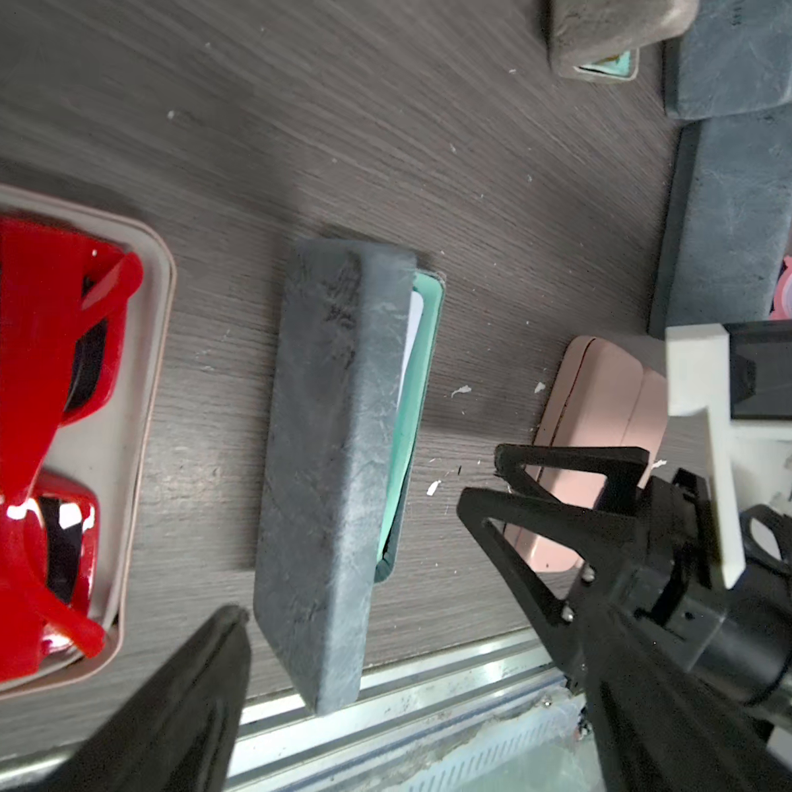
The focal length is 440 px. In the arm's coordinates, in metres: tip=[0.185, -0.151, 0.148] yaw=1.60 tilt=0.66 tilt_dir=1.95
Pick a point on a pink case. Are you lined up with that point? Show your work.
Pink case: at (606, 402)
Where the gripper would land, going straight down: (230, 441)
Offset right in the picture ≈ 0.249 m
Offset up in the picture ≈ -0.019 m, ignoring height (the point only appears above the landing spot because of the viewpoint)
Picture right, in the arm's axes = (cos(yaw), sin(yaw)) = (cos(1.60), sin(1.60)) = (-0.029, 1.000)
Picture up, in the arm's axes = (-sin(yaw), cos(yaw)) = (-1.000, -0.029)
Move = offset right · picture right + offset up · picture up = 0.249 · (-0.029, 1.000) + (-0.019) · (-1.000, -0.029) = (0.012, 0.250) m
Goal = tip + move = (0.185, -0.151) + (0.012, 0.250) = (0.197, 0.099) m
Length of the move = √(0.012² + 0.250²) = 0.250 m
Lined up (within 0.02 m)? 0.250 ≥ 0.02, so no
